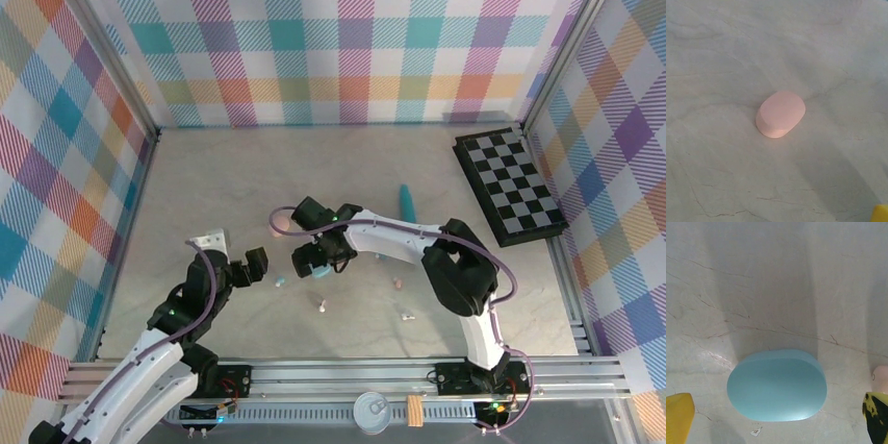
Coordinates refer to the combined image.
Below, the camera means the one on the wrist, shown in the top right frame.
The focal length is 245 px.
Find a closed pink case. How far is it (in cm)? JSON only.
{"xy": [780, 114], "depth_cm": 25.6}
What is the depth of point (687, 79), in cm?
27.8
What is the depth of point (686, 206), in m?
0.209
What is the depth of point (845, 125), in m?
0.306
